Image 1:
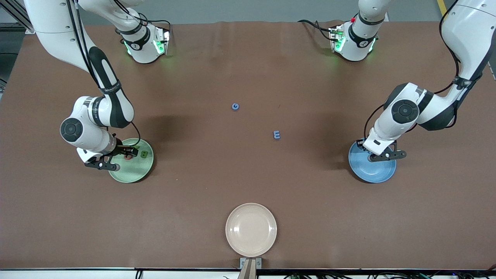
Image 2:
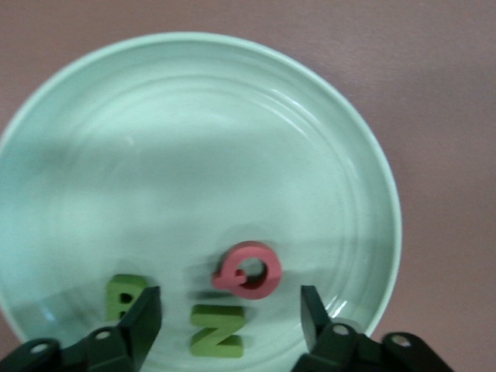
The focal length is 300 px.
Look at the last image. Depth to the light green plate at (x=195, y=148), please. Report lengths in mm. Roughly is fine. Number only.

153

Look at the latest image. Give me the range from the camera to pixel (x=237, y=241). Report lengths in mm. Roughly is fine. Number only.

165

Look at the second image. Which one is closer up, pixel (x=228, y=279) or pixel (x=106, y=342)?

pixel (x=106, y=342)

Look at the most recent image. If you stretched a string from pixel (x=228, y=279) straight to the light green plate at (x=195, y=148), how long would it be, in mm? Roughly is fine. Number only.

72

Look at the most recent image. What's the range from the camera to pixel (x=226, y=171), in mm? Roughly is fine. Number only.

156

